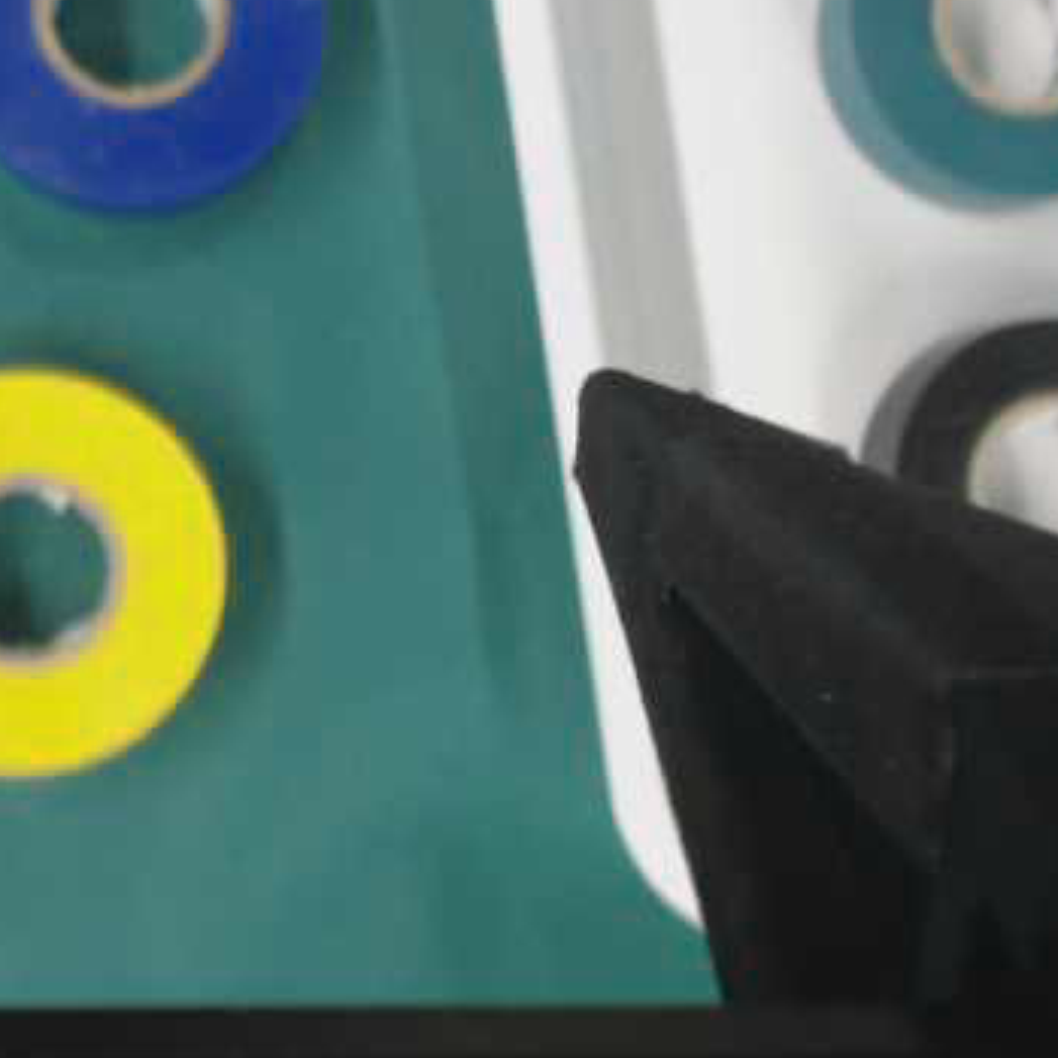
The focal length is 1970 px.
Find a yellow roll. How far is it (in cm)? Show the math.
Location: (46, 431)
Edges: (0, 773), (93, 380)
Apparent size = sqrt((93 - 0)^2 + (773 - 380)^2) = 404 px
Actual size: about 7.3 cm
Distance from the camera = focal length * actual size / apparent size = 1970 * 7.3 / 404 = 35.6 cm
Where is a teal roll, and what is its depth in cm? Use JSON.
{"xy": [1011, 13], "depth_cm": 38.3}
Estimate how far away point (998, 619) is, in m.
0.096
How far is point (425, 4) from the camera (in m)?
0.389
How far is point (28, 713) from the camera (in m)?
0.357
